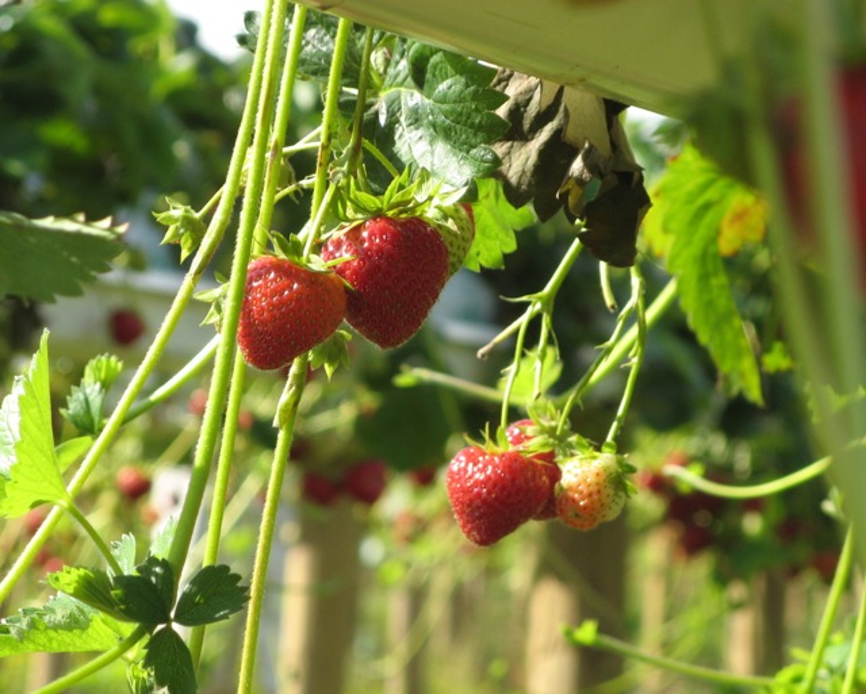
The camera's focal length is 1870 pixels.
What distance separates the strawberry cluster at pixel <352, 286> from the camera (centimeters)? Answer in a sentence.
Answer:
It's roughly 51.7 centimetres from the lens.
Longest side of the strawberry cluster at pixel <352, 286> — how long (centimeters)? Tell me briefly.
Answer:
Looks like 7.0 centimetres.
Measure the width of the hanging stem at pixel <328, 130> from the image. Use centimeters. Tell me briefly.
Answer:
Just about 0.3 centimetres.
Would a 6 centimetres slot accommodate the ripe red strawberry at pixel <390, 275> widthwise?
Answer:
yes
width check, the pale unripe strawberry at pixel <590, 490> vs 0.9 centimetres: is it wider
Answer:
yes
